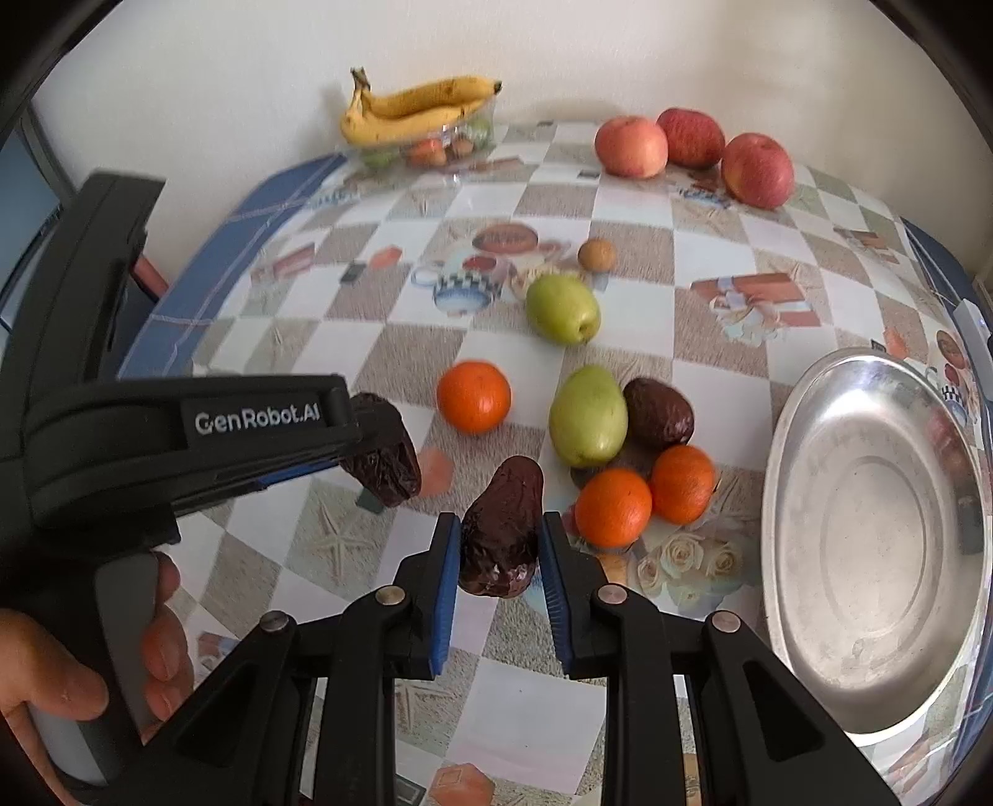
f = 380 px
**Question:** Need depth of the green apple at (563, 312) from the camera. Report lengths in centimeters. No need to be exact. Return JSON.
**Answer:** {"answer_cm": 19}

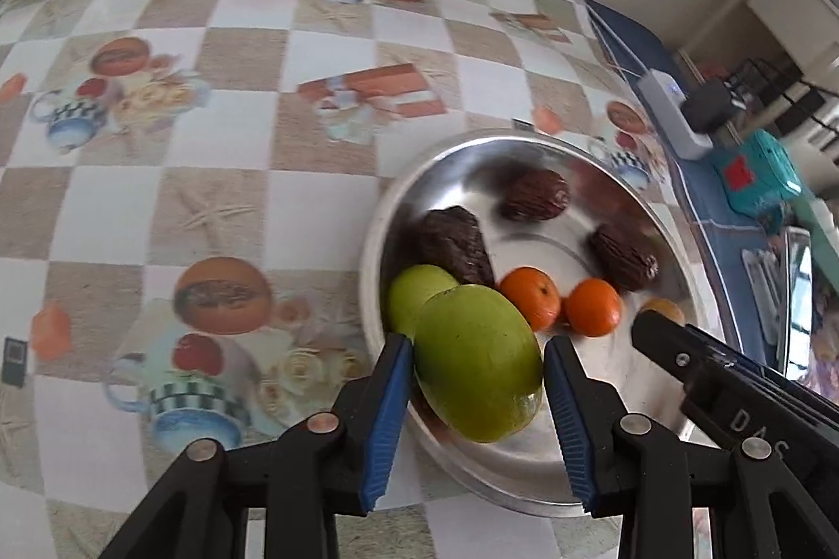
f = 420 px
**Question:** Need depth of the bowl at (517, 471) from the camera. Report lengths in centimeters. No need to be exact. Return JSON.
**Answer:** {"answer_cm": 18}

